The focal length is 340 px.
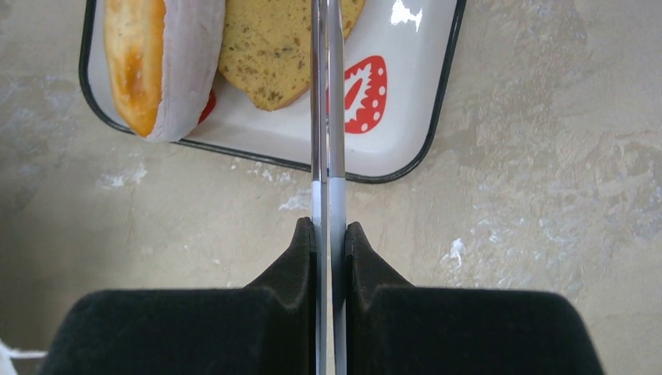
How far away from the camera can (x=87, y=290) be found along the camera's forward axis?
0.927 feet

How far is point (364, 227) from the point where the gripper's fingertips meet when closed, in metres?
0.118

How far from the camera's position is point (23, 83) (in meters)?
0.266

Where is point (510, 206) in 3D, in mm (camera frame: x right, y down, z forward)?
(133, 11, 257)

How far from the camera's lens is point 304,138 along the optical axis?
255mm

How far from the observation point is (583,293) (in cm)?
26.2

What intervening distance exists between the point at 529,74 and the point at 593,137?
6.8cm

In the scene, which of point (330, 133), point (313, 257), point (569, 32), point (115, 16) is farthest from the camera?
point (569, 32)

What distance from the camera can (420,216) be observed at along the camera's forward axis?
262mm

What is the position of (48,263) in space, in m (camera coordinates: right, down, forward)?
(-0.245, 0.061, 0.282)

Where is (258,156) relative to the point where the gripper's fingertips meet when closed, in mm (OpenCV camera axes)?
(-56, -42, 95)

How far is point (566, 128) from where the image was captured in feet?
0.818

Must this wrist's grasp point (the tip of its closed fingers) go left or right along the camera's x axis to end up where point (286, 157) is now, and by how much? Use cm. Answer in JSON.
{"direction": "left", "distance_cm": 3.6}

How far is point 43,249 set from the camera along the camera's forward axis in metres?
0.280

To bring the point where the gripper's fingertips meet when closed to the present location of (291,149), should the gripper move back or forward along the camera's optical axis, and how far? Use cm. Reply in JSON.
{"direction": "forward", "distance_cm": 10.2}

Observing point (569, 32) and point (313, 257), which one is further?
point (569, 32)

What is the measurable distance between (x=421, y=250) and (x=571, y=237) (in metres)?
0.115

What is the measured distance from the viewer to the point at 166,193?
0.886ft

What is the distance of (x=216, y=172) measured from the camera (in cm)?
26.6

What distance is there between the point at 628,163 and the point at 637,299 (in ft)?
0.352

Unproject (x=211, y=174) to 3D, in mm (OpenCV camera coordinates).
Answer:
(-99, -14, 266)

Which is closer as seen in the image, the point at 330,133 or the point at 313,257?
the point at 313,257

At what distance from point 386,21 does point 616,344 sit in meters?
0.309

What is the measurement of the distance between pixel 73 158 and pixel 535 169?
366 mm

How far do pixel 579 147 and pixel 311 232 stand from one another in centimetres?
23.4

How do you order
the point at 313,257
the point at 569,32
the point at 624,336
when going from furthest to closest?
the point at 624,336
the point at 569,32
the point at 313,257

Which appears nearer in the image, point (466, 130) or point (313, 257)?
point (313, 257)
